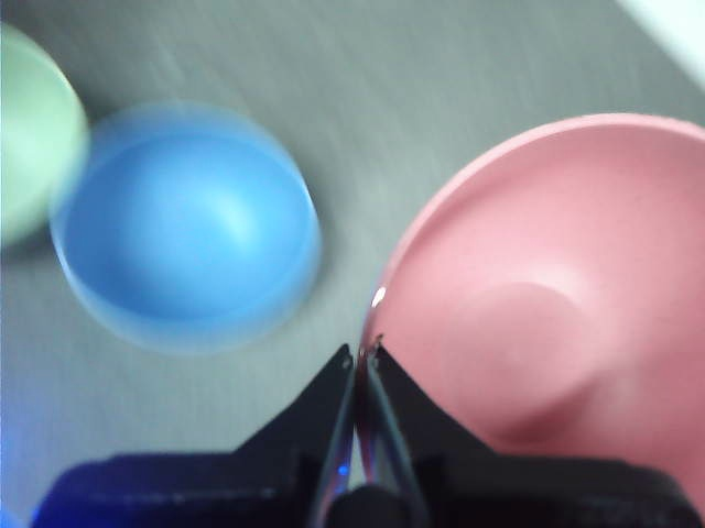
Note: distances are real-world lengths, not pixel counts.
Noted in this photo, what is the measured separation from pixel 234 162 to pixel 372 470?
284 mm

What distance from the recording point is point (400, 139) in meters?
0.442

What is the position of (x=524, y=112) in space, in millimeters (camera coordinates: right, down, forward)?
(161, -148, 491)

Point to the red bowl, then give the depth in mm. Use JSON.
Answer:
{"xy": [551, 309], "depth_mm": 182}

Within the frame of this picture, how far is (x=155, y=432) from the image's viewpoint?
0.328 meters

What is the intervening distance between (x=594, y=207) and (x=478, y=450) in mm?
110

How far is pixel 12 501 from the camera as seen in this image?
0.297 m

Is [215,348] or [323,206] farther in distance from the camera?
[323,206]

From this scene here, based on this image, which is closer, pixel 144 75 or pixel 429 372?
pixel 429 372

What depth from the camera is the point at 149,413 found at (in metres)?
0.330

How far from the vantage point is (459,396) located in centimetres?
17.6

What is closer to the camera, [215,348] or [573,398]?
[573,398]

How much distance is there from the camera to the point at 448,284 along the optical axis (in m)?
0.172

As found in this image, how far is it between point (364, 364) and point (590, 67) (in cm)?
53.7

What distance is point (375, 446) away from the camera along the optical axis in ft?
0.354

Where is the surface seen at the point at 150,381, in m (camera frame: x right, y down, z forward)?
(-0.141, 0.080, 0.334)

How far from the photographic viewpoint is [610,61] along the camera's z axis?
1.792 ft

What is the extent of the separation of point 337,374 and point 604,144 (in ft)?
0.316
